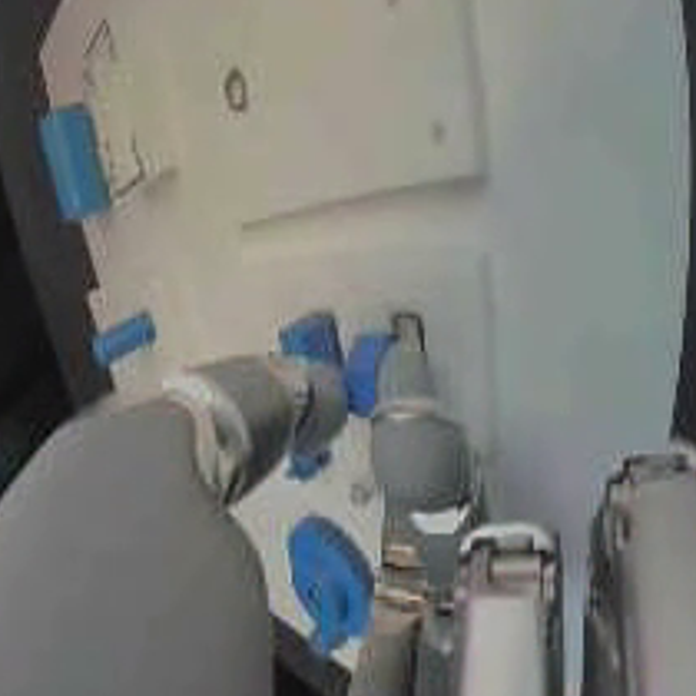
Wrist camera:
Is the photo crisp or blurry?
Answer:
It is blurry, with soft edges and little fine detail.
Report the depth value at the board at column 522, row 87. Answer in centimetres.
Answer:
11 cm.
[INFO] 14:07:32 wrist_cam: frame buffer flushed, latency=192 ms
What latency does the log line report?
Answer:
192 ms
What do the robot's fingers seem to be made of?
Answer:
They seem to be made of grey plastic or rubber with metal parts.
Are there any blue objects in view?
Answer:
Yes, several blue objects are in view.
